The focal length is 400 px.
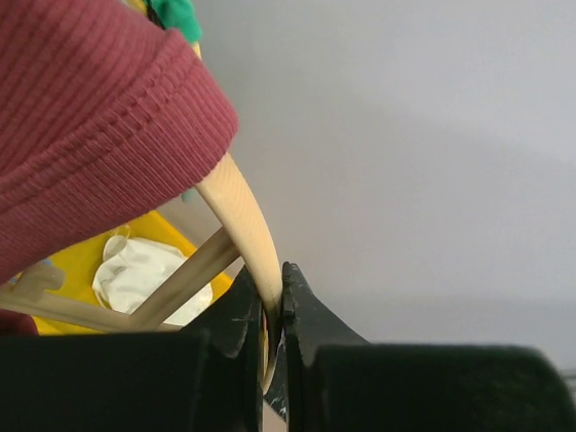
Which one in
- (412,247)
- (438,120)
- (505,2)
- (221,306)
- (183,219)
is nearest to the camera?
(221,306)

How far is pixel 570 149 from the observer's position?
0.48 metres

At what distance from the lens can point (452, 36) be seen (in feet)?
1.42

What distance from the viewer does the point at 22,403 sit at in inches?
1.21

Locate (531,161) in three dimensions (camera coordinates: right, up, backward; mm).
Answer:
(305, 68, -503)

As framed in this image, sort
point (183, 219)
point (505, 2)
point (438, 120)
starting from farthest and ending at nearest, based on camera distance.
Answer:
point (183, 219)
point (438, 120)
point (505, 2)

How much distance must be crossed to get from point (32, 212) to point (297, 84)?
1.507 feet

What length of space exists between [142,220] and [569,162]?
60.6cm

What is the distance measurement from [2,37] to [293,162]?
0.52 m

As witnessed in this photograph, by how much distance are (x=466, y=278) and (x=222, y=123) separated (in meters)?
0.66

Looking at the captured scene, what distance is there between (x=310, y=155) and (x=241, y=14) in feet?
0.66

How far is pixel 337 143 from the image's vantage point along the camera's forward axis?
54.9 cm

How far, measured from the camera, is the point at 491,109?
47.4 cm

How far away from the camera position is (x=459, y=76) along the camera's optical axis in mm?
458

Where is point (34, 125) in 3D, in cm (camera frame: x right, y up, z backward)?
(-5.0, 1.8, -7.8)

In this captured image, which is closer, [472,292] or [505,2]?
[505,2]

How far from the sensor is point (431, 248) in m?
0.63

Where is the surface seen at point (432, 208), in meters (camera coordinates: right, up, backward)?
(0.209, 0.010, -0.581)

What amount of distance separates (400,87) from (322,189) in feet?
0.61

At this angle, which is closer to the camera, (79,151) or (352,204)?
(79,151)

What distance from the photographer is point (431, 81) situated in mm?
468

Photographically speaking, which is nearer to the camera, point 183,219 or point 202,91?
point 202,91

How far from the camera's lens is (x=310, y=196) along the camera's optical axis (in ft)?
2.03
